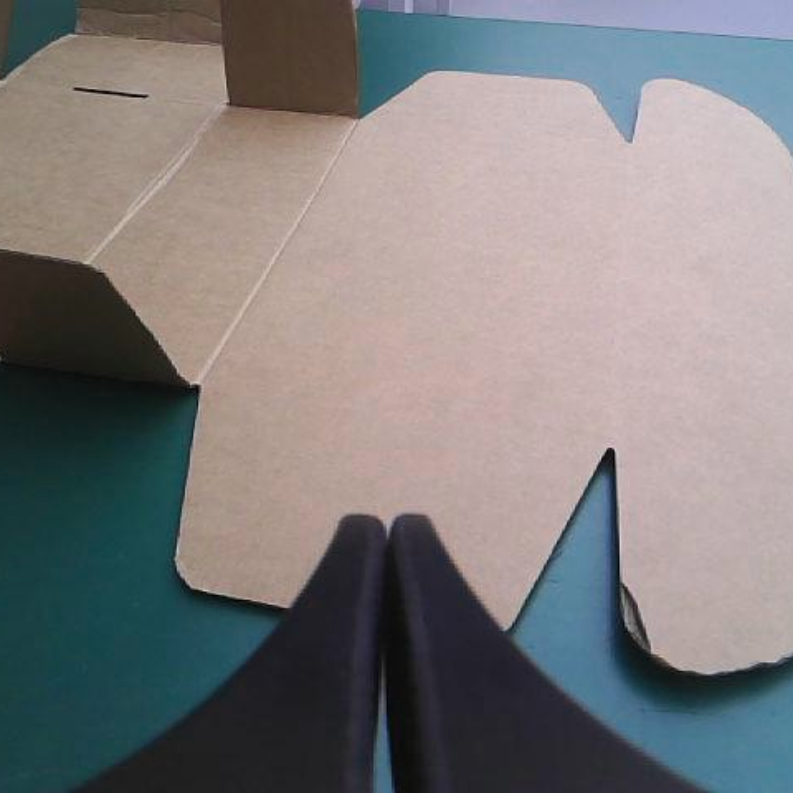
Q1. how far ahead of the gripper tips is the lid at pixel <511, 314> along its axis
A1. 28.7 centimeters

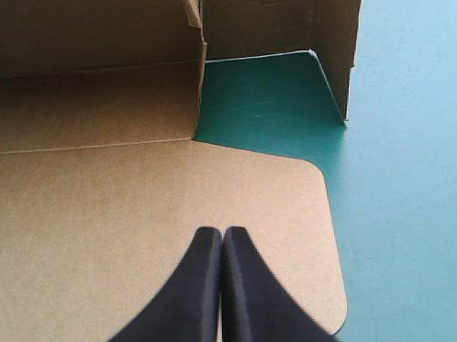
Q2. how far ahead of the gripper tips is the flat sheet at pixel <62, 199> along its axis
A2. 19.4 centimeters

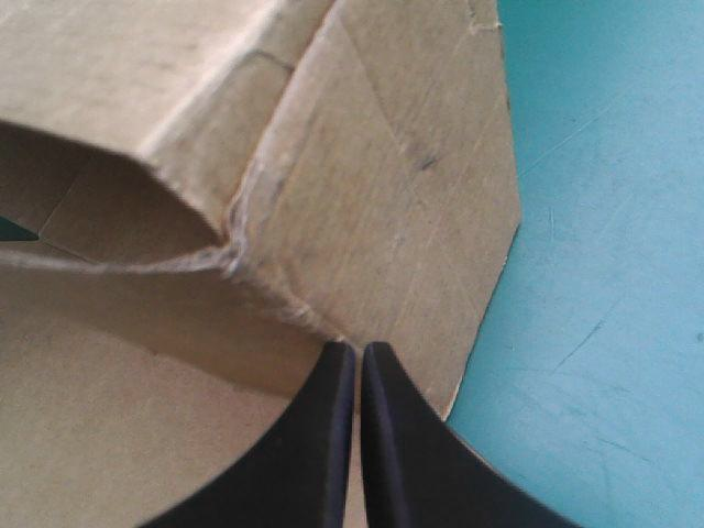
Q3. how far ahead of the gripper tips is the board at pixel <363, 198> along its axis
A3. 1.1 centimeters

